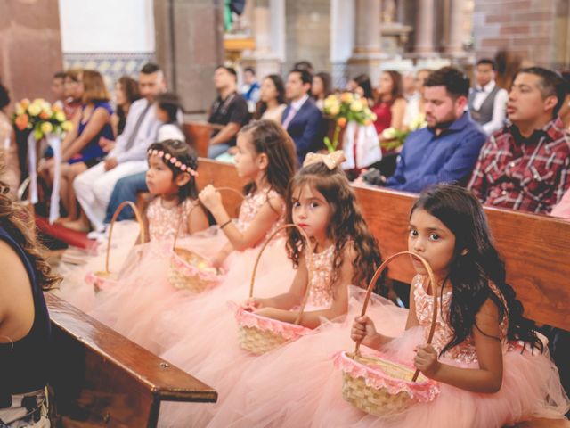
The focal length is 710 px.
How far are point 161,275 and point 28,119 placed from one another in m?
3.11

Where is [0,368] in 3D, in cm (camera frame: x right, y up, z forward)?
(-74, -40, 186)

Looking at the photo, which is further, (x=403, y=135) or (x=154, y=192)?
(x=403, y=135)

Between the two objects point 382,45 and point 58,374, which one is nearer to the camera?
point 58,374

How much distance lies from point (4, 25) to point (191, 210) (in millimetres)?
3464

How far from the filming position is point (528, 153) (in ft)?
12.7

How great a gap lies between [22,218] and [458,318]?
53.4 inches

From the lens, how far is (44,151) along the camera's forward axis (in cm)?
681

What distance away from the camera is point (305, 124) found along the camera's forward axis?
670 cm

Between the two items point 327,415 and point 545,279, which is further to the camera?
point 545,279

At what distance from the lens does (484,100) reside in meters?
7.73

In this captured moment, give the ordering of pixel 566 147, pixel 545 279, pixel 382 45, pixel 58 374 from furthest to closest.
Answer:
pixel 382 45 → pixel 566 147 → pixel 545 279 → pixel 58 374

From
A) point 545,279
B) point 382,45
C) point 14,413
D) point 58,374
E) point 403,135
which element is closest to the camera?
point 14,413

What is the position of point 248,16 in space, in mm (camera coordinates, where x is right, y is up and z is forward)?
(-801, 4378, 15789)

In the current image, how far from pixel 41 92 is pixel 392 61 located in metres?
12.3

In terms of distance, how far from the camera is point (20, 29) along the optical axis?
6293 mm

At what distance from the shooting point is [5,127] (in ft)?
19.5

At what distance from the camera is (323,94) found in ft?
32.6

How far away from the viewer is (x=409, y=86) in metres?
10.7

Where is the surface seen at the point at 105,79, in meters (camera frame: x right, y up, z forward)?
(-2.00, 1.49, 7.93)

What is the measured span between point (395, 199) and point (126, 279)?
1469 mm

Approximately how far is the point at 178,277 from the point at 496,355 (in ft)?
5.43

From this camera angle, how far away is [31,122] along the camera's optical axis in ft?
20.1
